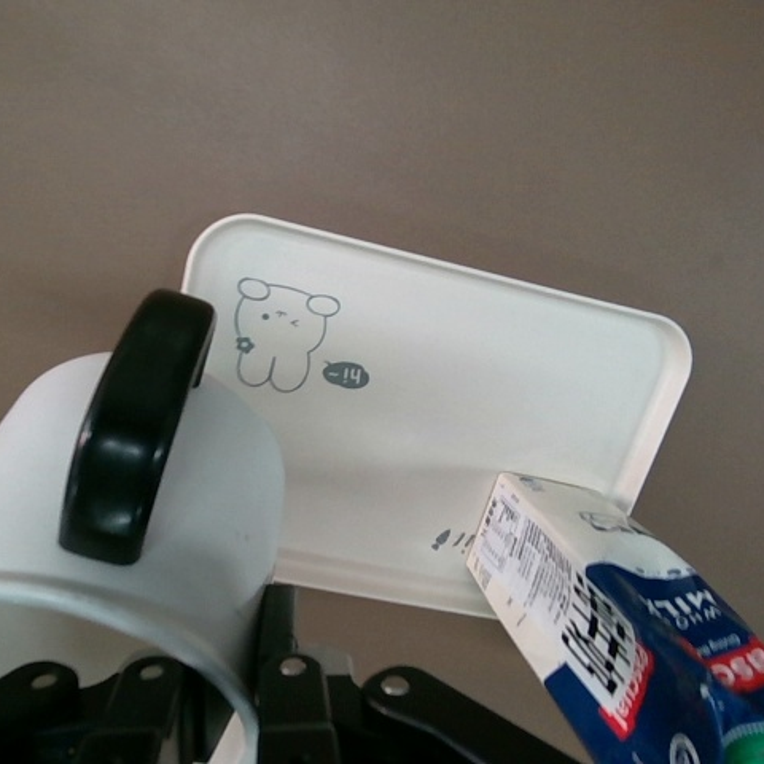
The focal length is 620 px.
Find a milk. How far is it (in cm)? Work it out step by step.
Position in the image: (607, 639)
Opposite edges: (561, 709), (694, 572)
Span in pixels = sqrt((694 - 561)^2 + (709 - 572)^2) = 191 px
Physical span: about 9.2 cm
Depth = focal length * physical span / span in pixels = 620 * 9.2 / 191 = 29.9 cm
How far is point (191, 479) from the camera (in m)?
0.137
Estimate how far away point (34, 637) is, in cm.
16.2
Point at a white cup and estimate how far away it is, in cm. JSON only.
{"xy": [99, 540], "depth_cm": 10.7}
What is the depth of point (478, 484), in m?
0.395
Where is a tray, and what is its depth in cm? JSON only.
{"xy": [463, 400], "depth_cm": 37.8}
